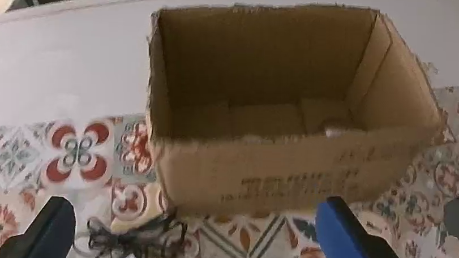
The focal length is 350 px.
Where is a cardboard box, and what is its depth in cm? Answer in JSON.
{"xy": [276, 107], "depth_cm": 42.7}
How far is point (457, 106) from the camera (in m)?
0.426
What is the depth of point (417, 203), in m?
0.339
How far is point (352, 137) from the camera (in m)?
0.227
